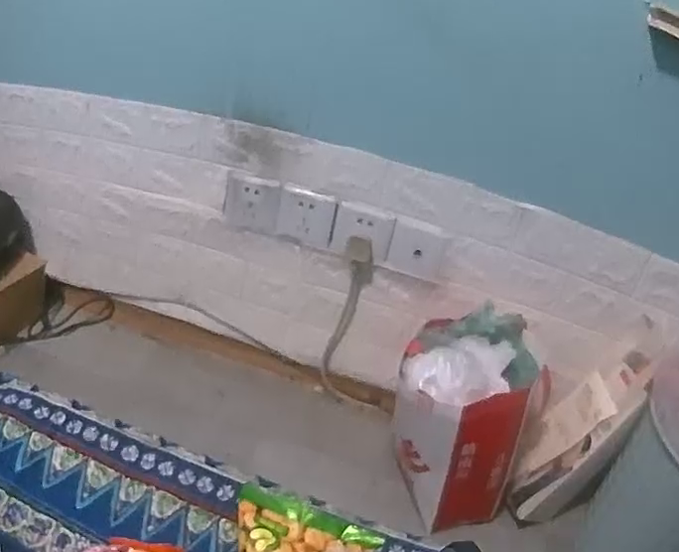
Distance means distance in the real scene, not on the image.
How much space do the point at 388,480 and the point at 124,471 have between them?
60.3 centimetres

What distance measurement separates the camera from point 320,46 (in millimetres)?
786

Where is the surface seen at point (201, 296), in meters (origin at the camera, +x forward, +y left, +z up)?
(1.024, 0.234, -0.033)

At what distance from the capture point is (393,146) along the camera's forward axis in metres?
0.829

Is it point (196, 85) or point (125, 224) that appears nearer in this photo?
point (196, 85)

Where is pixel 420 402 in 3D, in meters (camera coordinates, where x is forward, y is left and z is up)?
(0.743, -0.102, -0.152)

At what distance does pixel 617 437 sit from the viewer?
78.7cm

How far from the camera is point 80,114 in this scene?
90.7 cm

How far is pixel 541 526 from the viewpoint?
86.8 centimetres

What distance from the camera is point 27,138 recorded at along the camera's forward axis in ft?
3.105

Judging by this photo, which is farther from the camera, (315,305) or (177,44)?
(315,305)

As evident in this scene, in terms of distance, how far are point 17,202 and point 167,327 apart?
370 millimetres

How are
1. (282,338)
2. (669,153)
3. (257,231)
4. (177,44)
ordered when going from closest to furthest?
(669,153) < (177,44) < (257,231) < (282,338)

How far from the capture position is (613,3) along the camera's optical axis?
66.3 centimetres

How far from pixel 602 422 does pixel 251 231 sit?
0.590 metres

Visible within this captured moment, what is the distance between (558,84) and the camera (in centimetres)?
73.3

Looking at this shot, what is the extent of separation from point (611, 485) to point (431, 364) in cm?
34.4

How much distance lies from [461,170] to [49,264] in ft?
2.498

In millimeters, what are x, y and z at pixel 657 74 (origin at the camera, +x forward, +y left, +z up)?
(687, -417, 270)

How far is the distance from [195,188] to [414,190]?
33.5 cm

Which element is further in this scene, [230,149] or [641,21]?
[230,149]

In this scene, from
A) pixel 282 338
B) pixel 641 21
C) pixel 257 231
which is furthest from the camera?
pixel 282 338

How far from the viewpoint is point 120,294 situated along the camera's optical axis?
1.065 meters
